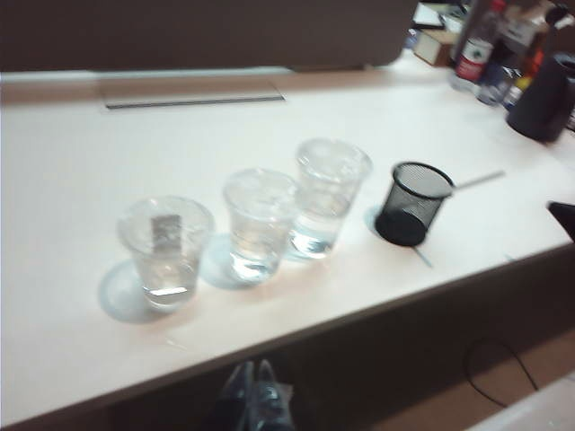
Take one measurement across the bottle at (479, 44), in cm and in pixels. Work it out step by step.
Physical span ≈ 6.8 cm
Edges: (468, 39), (491, 50)
Apparent span = sqrt((491 - 468)^2 + (50 - 39)^2) = 25 px
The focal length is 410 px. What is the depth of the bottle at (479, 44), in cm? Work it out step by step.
Depth = focal length * physical span / apparent span = 410 * 6.8 / 25 = 111.5 cm
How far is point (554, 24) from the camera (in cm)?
115.7
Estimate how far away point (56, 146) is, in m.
0.670
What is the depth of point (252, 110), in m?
0.871
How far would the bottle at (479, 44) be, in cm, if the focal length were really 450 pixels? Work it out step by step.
Depth = focal length * physical span / apparent span = 450 * 6.8 / 25 = 122.4 cm
